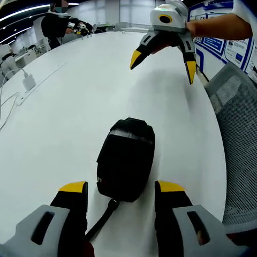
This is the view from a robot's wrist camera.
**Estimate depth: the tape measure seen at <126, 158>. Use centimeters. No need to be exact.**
Roughly 8cm

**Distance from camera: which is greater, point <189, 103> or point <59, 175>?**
Point <189, 103>

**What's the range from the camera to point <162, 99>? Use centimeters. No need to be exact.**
Roughly 25cm

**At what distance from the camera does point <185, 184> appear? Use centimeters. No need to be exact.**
Roughly 14cm

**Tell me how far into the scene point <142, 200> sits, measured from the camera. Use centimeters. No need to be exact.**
Roughly 13cm

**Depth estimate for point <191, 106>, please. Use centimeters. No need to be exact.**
Roughly 25cm

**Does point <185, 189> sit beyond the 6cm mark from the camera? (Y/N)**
Y

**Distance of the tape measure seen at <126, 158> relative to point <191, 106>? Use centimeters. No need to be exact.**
Roughly 24cm

